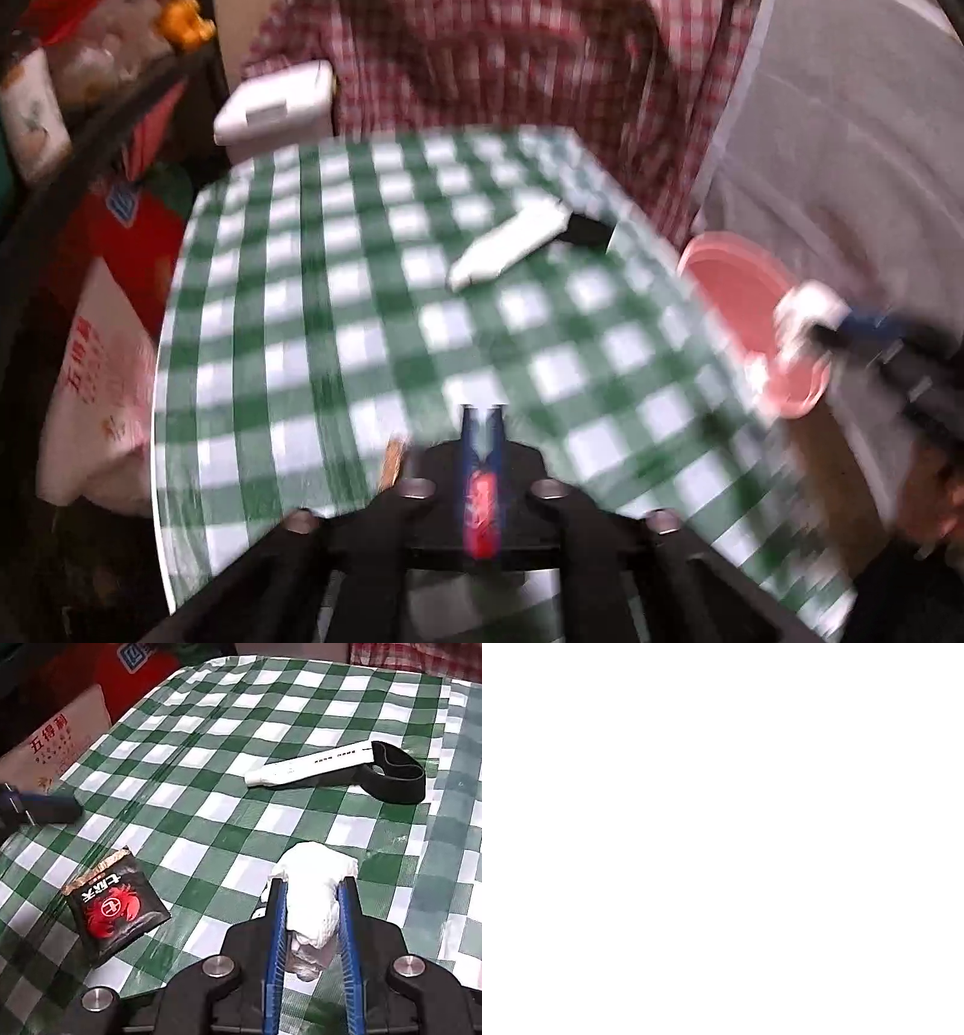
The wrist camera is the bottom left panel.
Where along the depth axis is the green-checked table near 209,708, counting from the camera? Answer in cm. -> ~47.9cm
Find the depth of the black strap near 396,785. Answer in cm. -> ~28.7cm
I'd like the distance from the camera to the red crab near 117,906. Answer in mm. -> ~285mm
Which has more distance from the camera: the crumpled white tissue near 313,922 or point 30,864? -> point 30,864
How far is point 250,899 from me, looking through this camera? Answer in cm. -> ~27.9cm
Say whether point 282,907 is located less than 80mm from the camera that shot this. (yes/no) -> no
